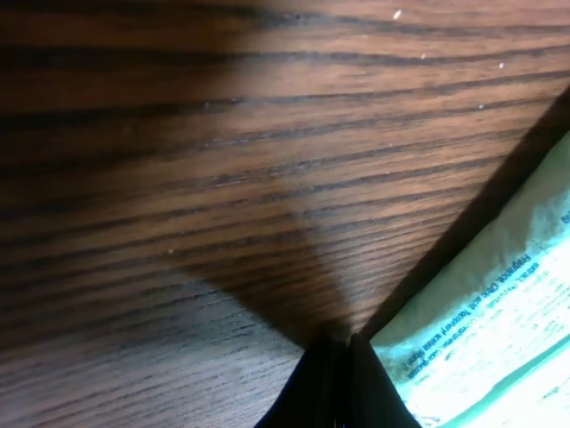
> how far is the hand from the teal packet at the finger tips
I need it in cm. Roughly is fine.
5
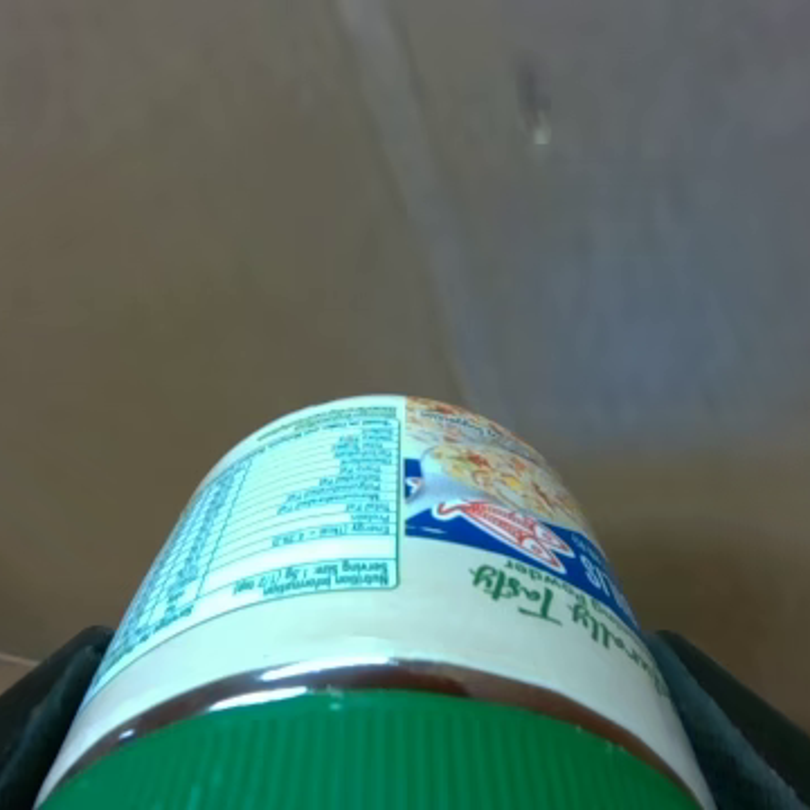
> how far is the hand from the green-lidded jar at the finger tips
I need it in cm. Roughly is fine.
3
